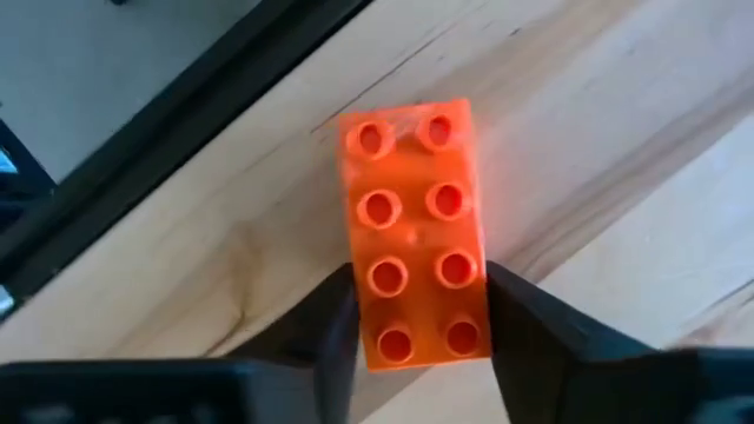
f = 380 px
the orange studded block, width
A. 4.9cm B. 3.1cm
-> B
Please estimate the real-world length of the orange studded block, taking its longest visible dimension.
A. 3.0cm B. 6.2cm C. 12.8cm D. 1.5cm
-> B
